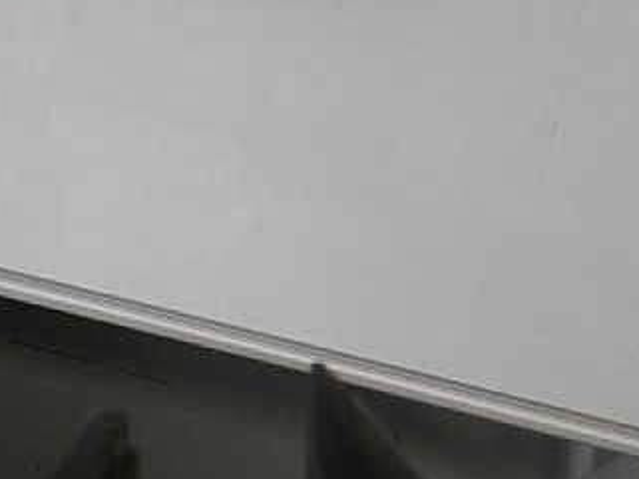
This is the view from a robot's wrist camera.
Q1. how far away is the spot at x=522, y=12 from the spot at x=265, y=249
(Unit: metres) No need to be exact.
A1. 0.16 metres

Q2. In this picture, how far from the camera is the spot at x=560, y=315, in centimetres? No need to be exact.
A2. 48 centimetres

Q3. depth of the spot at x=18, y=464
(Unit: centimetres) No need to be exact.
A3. 113 centimetres

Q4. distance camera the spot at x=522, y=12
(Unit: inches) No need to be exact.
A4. 16 inches

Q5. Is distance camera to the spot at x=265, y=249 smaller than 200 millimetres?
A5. No

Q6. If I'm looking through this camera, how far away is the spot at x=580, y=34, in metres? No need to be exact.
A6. 0.42 metres

